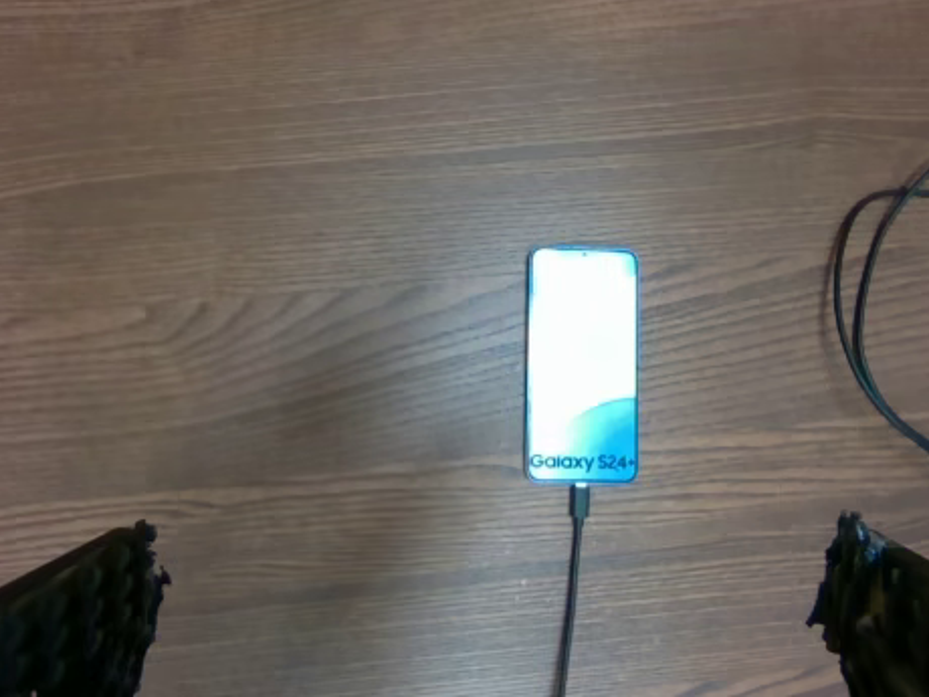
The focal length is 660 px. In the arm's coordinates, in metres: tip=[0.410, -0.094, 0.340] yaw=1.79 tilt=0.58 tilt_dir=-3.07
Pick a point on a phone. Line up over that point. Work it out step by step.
Phone: pixel (582, 279)
Going straight down, the gripper lands at: (417, 447)
Offset right in the image ≈ 0.109 m
Offset up in the image ≈ 0.114 m
Image right, in the arm's axes = (cos(yaw), sin(yaw)) = (cos(1.79), sin(1.79)) = (-0.217, 0.976)
Image up, in the arm's axes = (-sin(yaw), cos(yaw)) = (-0.976, -0.217)
Move = offset right × image right + offset up × image up = 0.109 × (-0.217, 0.976) + 0.114 × (-0.976, -0.217) = (-0.135, 0.082) m
New position = tip + move = (0.410, -0.094) + (-0.135, 0.082) = (0.275, -0.012) m
Distance to move = √((-0.135)² + 0.082²) = 0.158 m
Lined up already (within 0.02 m)? 0.158 ≥ 0.02, so no
